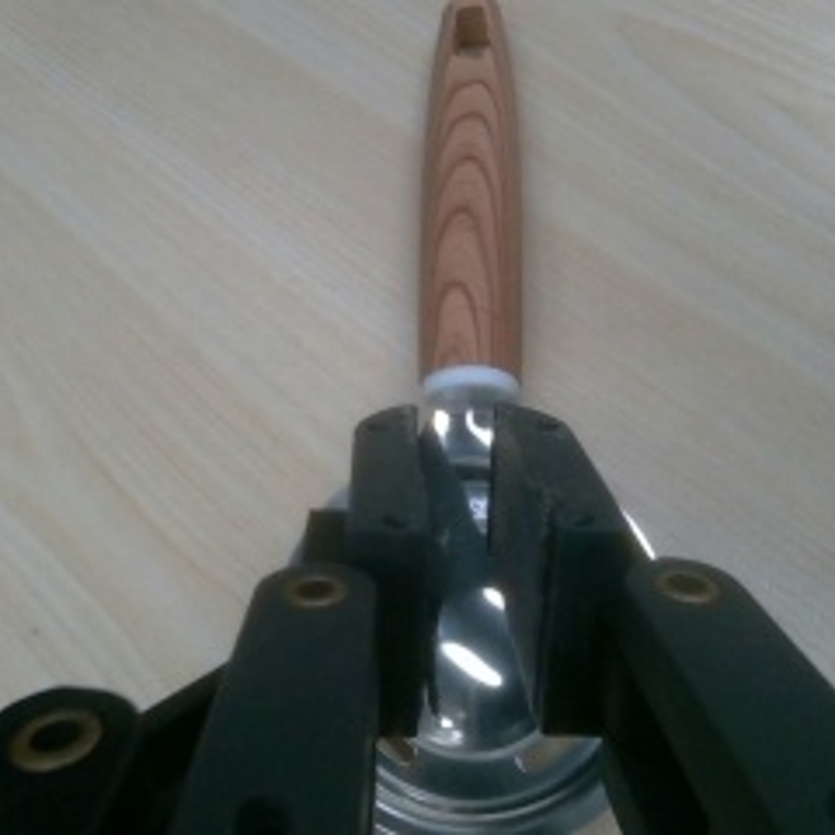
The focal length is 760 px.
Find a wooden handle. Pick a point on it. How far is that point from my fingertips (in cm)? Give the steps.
Where the fingertips would meet: at (444, 475), depth ≈ 11.2 cm
Wooden handle: at (471, 172), depth ≈ 17.9 cm
Forward = object depth - fingertip depth = 17.9 - 11.2 = 6.7 cm
Right of the fingertips ≈ 1.2 cm
Down from the fingertips ≈ -6.7 cm
Distance = sqrt(forward^2 + right^2 + down^2) = sqrt(6.7^2 + 1.2^2 + (-6.7)^2) = 9.6 cm
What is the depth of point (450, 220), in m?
0.175
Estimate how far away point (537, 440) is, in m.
0.097
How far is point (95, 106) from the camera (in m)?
0.237
